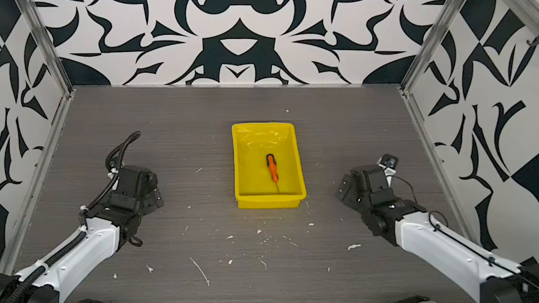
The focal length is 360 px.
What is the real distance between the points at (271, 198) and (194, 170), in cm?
24.6
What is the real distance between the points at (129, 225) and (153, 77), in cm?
70.5
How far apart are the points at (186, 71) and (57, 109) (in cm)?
46.9
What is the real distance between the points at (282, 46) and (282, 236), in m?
0.595
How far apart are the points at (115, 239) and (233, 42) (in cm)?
74.5
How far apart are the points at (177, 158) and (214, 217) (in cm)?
21.2
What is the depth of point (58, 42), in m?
1.147
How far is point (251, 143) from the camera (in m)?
1.100
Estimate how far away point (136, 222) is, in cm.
67.4
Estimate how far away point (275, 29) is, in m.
1.117
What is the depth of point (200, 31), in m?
1.121
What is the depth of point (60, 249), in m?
0.516
